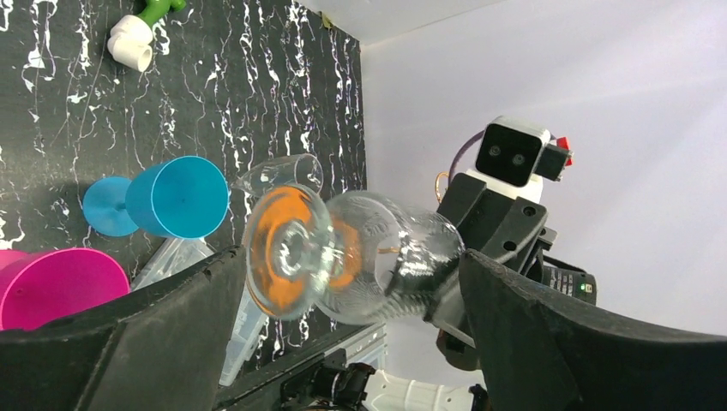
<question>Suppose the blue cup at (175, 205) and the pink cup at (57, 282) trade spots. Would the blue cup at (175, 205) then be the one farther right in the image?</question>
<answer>no</answer>
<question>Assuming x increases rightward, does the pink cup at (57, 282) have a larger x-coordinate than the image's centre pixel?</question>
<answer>no</answer>
